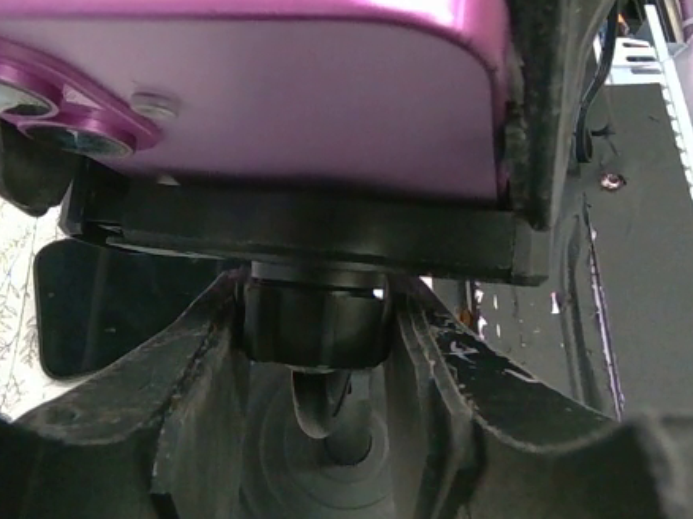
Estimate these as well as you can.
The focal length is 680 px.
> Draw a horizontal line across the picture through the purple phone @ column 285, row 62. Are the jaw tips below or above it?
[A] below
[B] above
[A]
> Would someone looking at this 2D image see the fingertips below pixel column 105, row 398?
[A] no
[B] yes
[A]
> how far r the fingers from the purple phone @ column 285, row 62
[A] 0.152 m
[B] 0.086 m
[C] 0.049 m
[B]
